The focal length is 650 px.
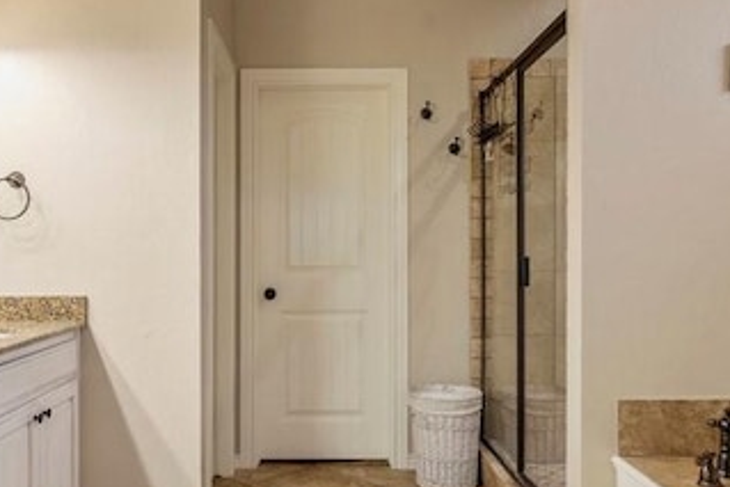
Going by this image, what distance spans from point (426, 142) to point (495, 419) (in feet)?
4.66

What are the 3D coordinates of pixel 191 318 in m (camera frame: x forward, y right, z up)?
(2.39, -0.66, -0.28)

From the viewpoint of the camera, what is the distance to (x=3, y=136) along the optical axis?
235 centimetres

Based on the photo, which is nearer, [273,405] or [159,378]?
[159,378]

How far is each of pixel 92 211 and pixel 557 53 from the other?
1.82 meters

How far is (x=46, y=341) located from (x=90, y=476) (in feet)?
2.01

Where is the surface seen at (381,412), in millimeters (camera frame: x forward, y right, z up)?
(3460, 71, -890)

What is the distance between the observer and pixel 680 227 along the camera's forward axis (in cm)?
196

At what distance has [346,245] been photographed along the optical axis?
346 cm

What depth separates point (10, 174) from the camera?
7.68 feet

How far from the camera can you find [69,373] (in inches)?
88.8

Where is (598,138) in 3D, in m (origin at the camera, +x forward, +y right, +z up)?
(1.94, 0.66, 0.30)

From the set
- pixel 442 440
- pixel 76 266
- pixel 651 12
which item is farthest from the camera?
pixel 442 440

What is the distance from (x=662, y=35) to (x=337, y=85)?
1.79 m

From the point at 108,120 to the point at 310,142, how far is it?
1254 millimetres

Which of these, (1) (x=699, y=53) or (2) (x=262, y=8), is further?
(2) (x=262, y=8)

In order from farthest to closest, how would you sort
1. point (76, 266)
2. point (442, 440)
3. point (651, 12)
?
point (442, 440)
point (76, 266)
point (651, 12)

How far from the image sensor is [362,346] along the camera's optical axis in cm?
347

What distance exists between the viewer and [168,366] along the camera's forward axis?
2.38 m

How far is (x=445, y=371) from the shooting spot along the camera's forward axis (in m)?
3.44

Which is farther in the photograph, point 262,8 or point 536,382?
point 262,8

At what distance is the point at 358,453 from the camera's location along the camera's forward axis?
346 centimetres

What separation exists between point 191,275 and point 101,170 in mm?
515
